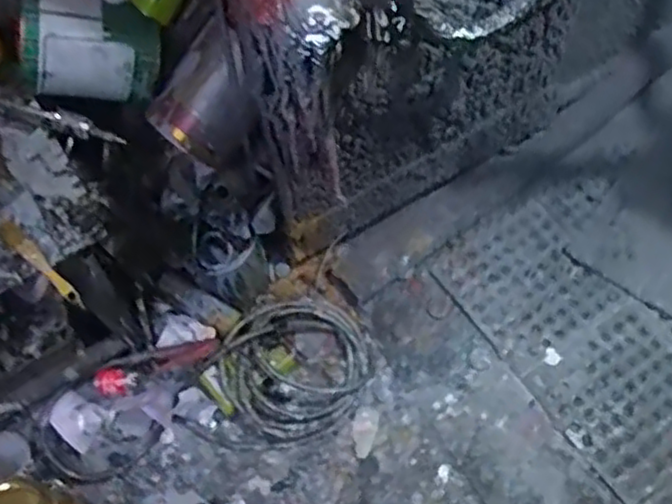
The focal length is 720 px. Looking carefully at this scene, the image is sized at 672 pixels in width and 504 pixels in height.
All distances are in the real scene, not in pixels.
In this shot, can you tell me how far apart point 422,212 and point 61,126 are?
0.869 meters

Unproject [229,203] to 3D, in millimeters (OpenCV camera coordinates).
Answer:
(-208, -95, 1400)

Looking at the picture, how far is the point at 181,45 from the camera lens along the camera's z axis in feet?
4.061

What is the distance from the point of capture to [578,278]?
1.630 meters

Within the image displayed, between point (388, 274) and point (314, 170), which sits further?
point (388, 274)

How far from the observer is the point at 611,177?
1.790 meters

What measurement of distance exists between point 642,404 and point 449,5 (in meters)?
0.909

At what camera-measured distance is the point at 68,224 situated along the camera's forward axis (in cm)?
110.1

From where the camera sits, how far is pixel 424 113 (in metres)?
1.405

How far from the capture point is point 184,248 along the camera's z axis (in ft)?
4.811

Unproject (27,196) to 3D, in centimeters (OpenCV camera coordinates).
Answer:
(-46.4, -8.3, 107.7)

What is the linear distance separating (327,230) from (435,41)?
51.7 cm

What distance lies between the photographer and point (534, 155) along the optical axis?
1.797m

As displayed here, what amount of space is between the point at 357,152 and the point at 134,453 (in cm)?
77.1

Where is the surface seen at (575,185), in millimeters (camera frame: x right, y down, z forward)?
(590, -164, 1763)

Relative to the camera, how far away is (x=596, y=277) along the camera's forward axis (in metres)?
1.634

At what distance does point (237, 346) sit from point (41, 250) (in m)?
0.536

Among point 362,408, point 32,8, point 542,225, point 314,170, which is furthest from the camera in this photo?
point 542,225

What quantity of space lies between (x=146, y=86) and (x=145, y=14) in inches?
5.24

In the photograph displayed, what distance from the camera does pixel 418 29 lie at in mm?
1140

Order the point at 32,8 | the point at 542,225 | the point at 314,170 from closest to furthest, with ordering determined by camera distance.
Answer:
the point at 32,8
the point at 314,170
the point at 542,225

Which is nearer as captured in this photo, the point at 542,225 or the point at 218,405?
the point at 218,405

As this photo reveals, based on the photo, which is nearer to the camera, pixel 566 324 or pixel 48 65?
pixel 48 65
